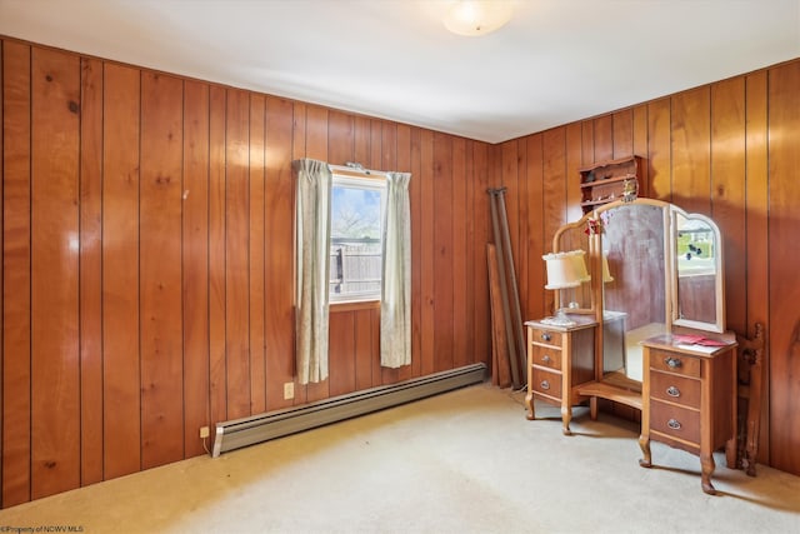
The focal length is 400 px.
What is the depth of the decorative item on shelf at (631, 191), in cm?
290.0
